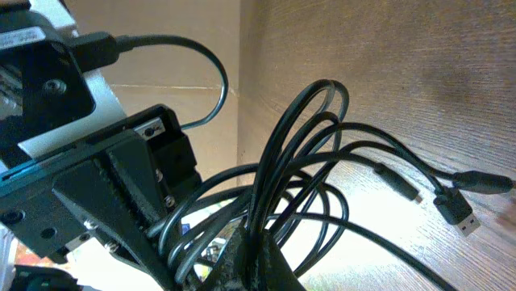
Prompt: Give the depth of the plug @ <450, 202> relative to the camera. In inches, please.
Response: Around 6.3 in.

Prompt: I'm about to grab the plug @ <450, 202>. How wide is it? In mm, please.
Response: Around 15 mm, I'd say.

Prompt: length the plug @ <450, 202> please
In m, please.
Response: That's around 0.029 m.

